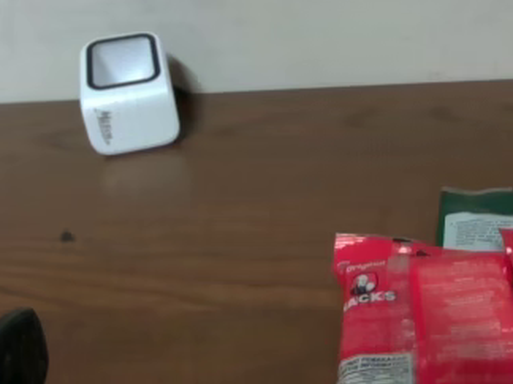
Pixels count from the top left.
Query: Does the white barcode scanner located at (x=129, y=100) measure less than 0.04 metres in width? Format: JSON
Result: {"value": false}
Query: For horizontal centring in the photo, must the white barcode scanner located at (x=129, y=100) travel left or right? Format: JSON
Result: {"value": "right"}
